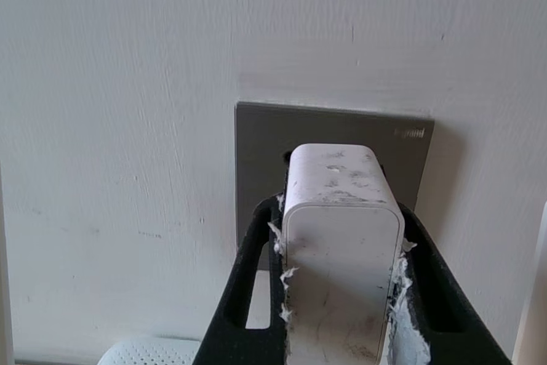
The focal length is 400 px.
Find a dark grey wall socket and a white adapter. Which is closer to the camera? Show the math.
Dark grey wall socket: pixel (274, 127), depth ≈ 17.7 cm
White adapter: pixel (339, 349), depth ≈ 11.3 cm
Compare the depths: 11.3 < 17.7
Answer: white adapter
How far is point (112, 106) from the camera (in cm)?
18.5
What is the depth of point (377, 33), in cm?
16.3
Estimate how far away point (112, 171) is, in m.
0.201
